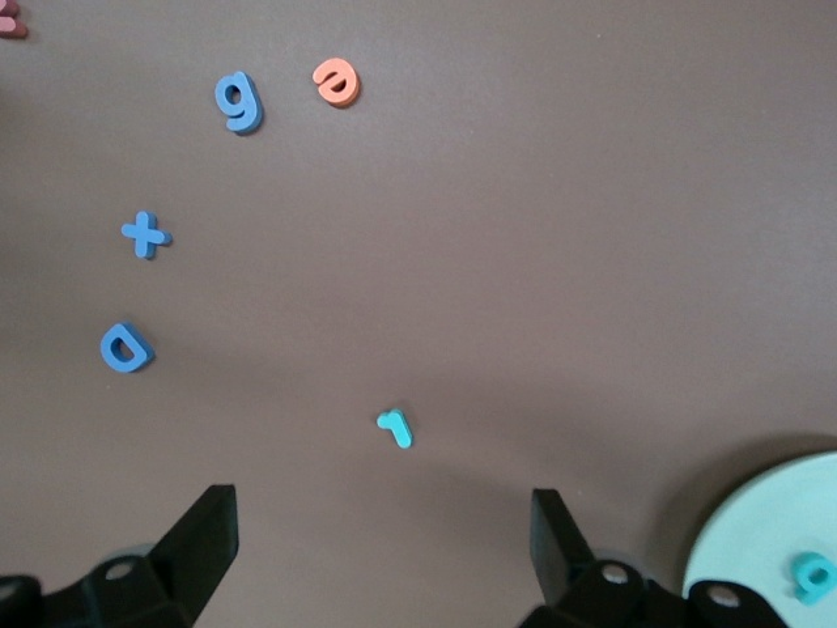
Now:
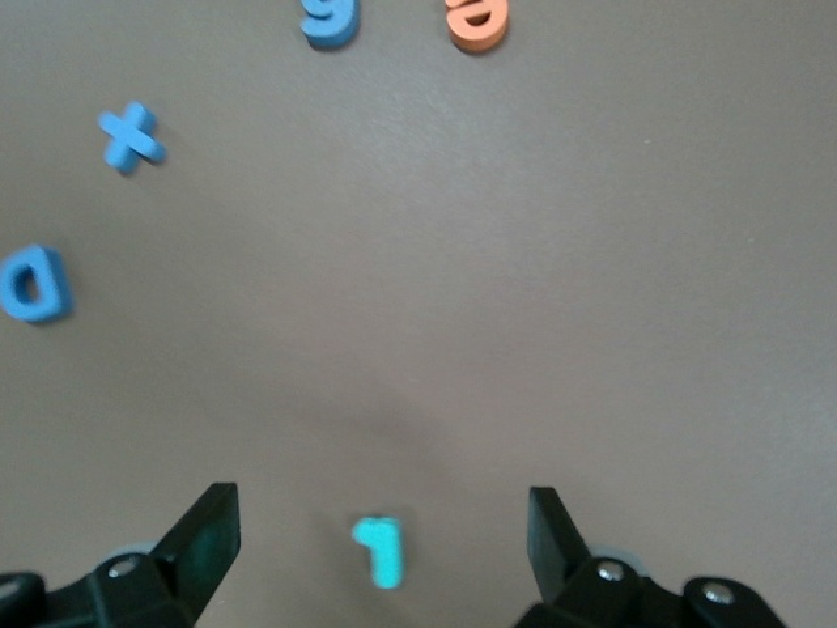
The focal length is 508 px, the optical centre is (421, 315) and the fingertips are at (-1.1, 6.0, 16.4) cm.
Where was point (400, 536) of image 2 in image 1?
[405, 418]
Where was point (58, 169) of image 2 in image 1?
[107, 270]
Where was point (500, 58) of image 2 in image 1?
[362, 103]
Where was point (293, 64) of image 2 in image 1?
[230, 150]
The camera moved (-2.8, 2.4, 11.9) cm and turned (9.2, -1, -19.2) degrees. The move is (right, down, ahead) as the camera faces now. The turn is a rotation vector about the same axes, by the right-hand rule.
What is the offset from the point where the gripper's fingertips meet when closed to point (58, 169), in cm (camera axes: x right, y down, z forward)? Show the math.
Match in image 1: (107, 270)
Lens distortion: small
Corrected for the turn = (107, 270) rotated by (-9.2, 1, 19.2) degrees = (142, 254)
Shift in y = 254 - 169 = 85 px
Pixels from centre = 254 - 315 = -61 px
Depth = (focal length · move down - pixels from centre · move ahead) / shift = (508 · 2.4 - (-61) · 11.9) / 85 = (1219.2 - (-725.9)) / 85 = 1945.1 / 85 = 22.9 cm
Right of the camera ≈ -16.6 cm
Down from the camera ≈ -6.7 cm
From the fingertips = (right, down, depth) - fingertips = (-16.6, -6.7, 22.9) - (-1.1, 6.0, 16.4) = (-15.5, -12.7, 6.5) cm
Between the fingers? no
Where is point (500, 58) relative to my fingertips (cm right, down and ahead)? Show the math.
Match in image 1: (362, 103)
Lens distortion: small
Corrected for the turn = (362, 103) rotated by (-9.2, 1, 19.2) degrees = (430, 187)
Shift in y = 187 - 58 = 129 px
Pixels from centre = 187 - 315 = -128 px
Depth = (focal length · move down - pixels from centre · move ahead) / shift = (508 · 2.4 - (-128) · 11.9) / 129 = (1219.2 - (-1523.2)) / 129 = 2742.4 / 129 = 21.3 cm
Right of the camera ≈ 3.3 cm
Down from the camera ≈ -11.0 cm
From the fingertips = (right, down, depth) - fingertips = (3.3, -11.0, 21.3) - (-1.1, 6.0, 16.4) = (4.4, -17.0, 4.9) cm
Between the fingers? no
